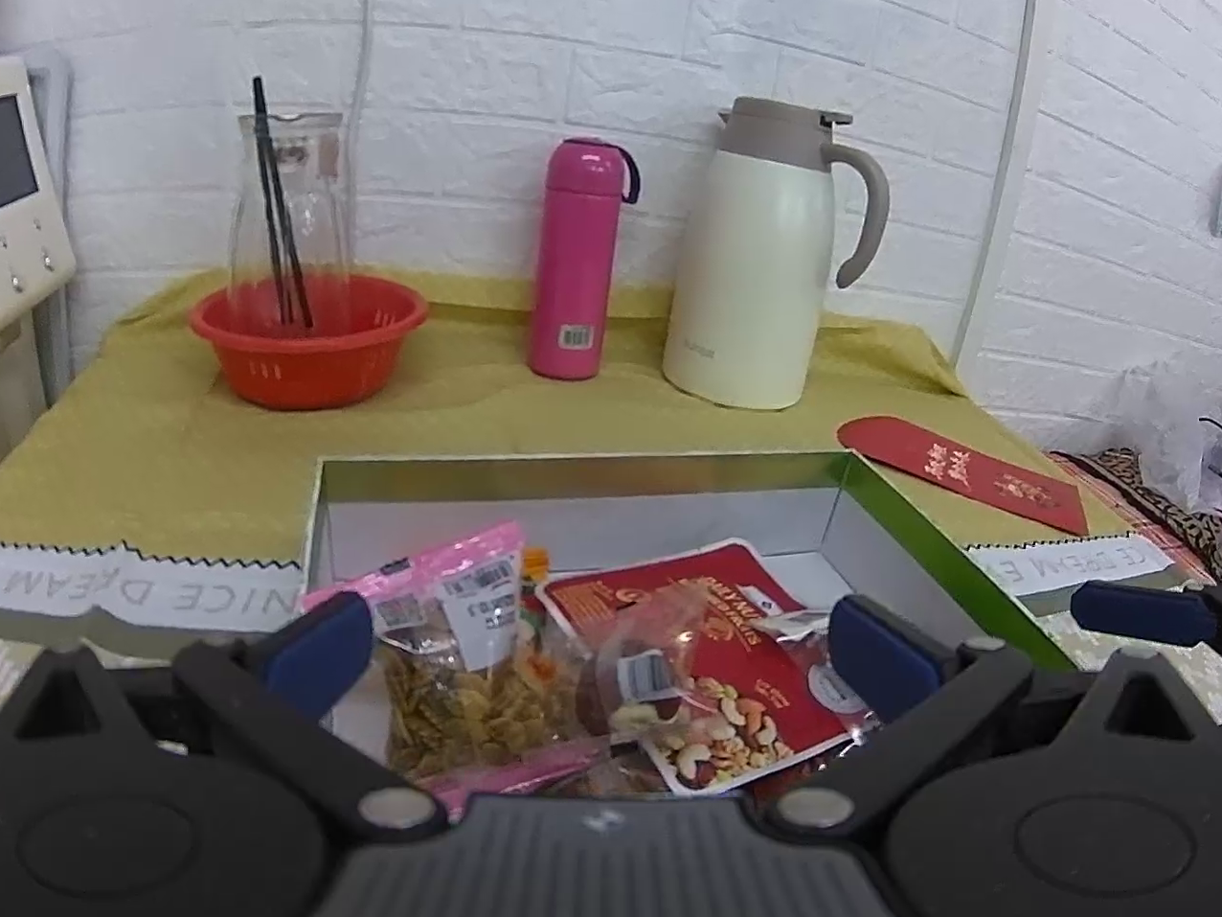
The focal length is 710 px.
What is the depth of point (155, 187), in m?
0.52
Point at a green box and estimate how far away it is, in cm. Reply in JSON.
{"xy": [923, 531], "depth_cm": 32.4}
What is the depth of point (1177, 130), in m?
0.69
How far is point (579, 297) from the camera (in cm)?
57.9
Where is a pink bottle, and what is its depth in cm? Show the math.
Location: (577, 258)
Endpoints: (570, 380), (597, 140)
Span in pixels = √((597 − 570)² + (380 − 140)²) = 242 px
Real span ≈ 20.1 cm
Distance from the camera = focal length × real span / span in pixels = 710 × 20.1 / 242 = 59.0 cm
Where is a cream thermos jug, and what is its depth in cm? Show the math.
Location: (759, 258)
Endpoints: (685, 227), (856, 282)
Span in pixels = √((856 − 685)² + (282 − 227)²) = 180 px
Real span ≈ 15.1 cm
Distance from the camera = focal length × real span / span in pixels = 710 × 15.1 / 180 = 59.6 cm
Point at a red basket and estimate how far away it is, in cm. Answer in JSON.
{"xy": [307, 343], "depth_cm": 43.2}
